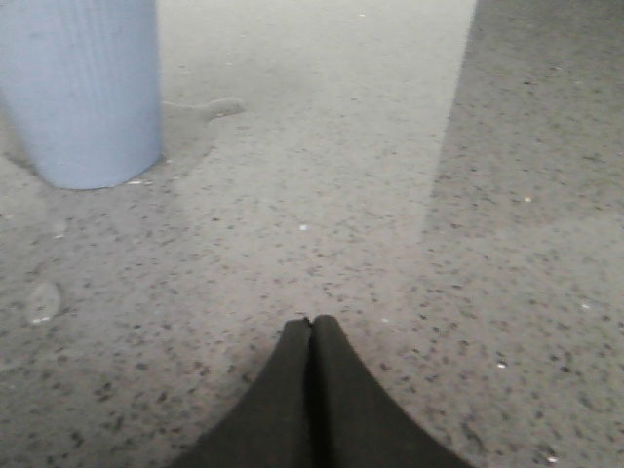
farther from lens, the speckled tabletop at (390,224) or the pale blue cup at (83,88): the speckled tabletop
depth reading for pixel (362,436): 67 mm
camera range to pixel (127,401): 142 mm
